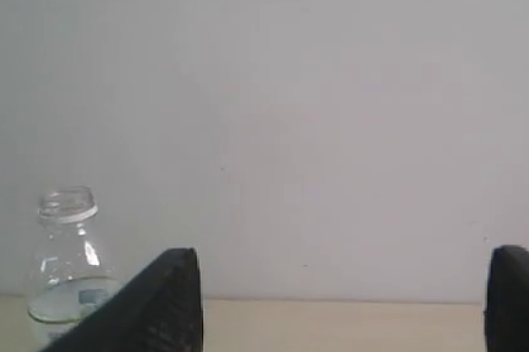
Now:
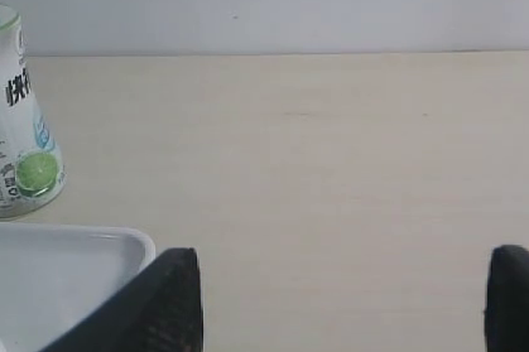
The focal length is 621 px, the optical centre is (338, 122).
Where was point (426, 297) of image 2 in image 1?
out of view
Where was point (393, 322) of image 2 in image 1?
out of view
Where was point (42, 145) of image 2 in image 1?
out of view
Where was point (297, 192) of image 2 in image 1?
out of view
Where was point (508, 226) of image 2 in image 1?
out of view
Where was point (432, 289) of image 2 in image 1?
out of view
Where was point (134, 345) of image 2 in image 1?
on the gripper
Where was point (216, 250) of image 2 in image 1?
out of view
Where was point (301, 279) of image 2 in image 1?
out of view
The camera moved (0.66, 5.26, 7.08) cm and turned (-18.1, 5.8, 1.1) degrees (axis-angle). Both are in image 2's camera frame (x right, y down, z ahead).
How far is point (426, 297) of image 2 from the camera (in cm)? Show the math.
Same point in image 1: out of view, so can't triangulate
Depth by eye: about 37.5 cm
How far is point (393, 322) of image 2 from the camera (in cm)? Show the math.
Same point in image 1: out of view, so can't triangulate
Depth by eye: about 35.8 cm
